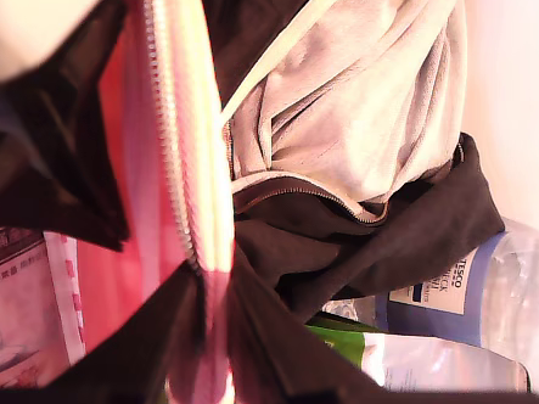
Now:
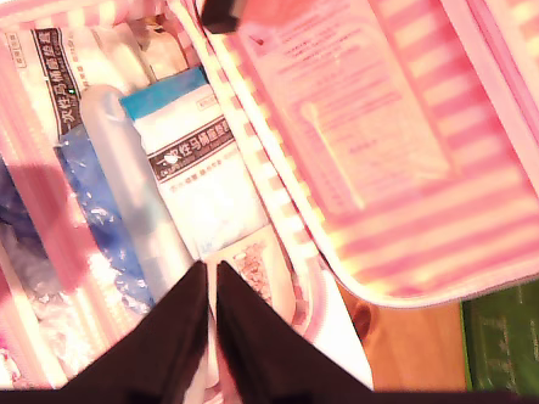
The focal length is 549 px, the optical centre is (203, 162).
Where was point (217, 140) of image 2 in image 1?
[18, 242]
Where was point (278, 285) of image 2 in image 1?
out of view
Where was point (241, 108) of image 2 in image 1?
hidden
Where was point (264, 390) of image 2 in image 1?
on the gripper
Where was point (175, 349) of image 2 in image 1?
on the gripper
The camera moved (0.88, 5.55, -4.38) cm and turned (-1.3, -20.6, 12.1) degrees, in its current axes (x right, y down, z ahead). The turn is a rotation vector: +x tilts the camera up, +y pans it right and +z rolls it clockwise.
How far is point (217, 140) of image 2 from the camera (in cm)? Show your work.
In image 1: (18, 242)
Lens distortion: small
With the camera's turn undone = (18, 242) rotated by (1.3, 20.6, -12.1) degrees = (239, 241)
Shift in y = 241 - 140 = 101 px
Pixels from centre = 241 - 162 = 79 px
Depth = (focal length * move down - pixels from centre * move ahead) / shift = (549 * 5.55 - 79 * (-4.38)) / 101 = (3046.95 - (-346.02)) / 101 = 3392.97 / 101 = 33.6 cm
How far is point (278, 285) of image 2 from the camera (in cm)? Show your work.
In image 1: out of view, so can't triangulate
Depth: about 35.6 cm
